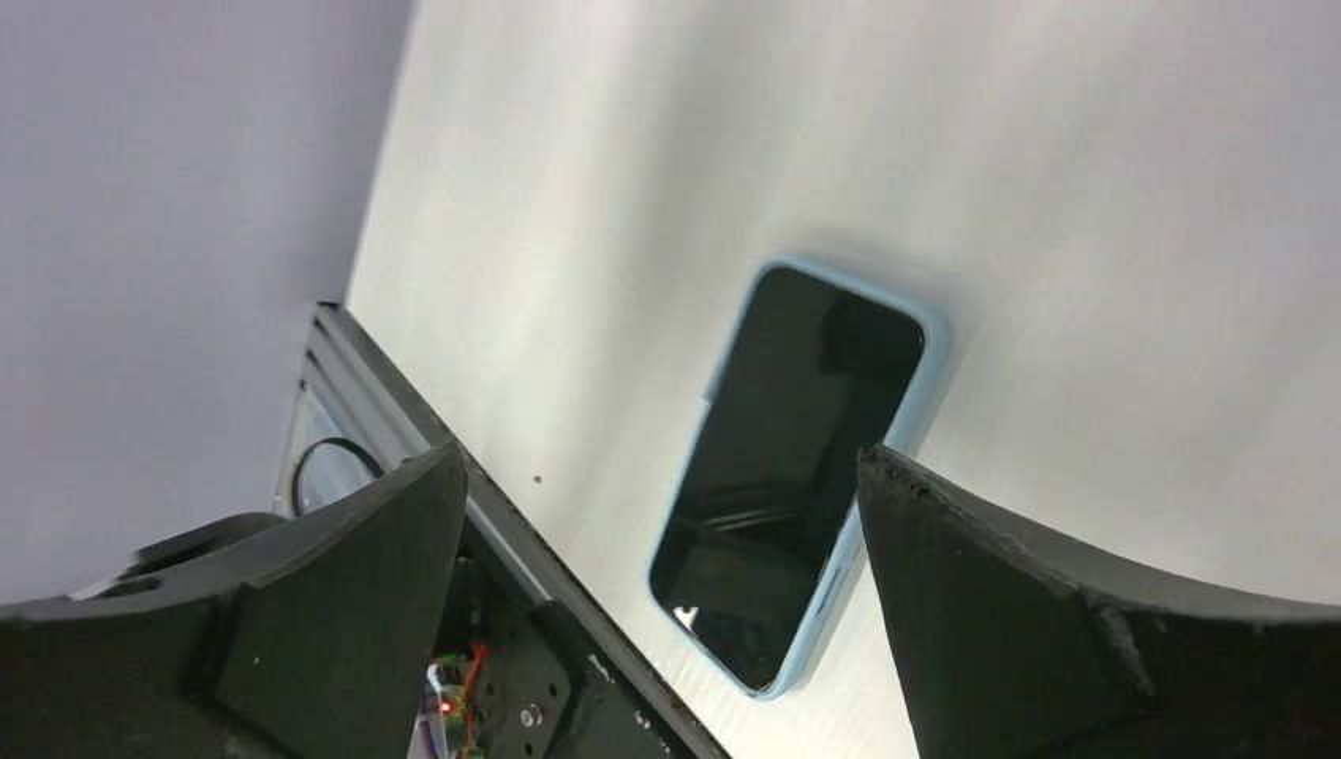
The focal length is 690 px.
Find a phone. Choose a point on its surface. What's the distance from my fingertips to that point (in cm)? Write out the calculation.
Where the fingertips would meet: at (659, 459), depth ≈ 15.0 cm
Phone: at (821, 386), depth ≈ 23.1 cm
Ahead = object depth − fingertip depth = 23.1 − 15.0 = 8.1 cm
Right of the fingertips ≈ 5.4 cm
Down from the fingertips ≈ -1.5 cm
Total distance = √(ahead² + right² + down²) = √(8.1² + 5.4² + (-1.5)²) = 9.8 cm
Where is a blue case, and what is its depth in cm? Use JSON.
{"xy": [849, 283], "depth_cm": 22.5}
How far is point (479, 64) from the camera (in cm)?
40.5
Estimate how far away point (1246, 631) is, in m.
0.049
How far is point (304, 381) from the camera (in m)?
0.586
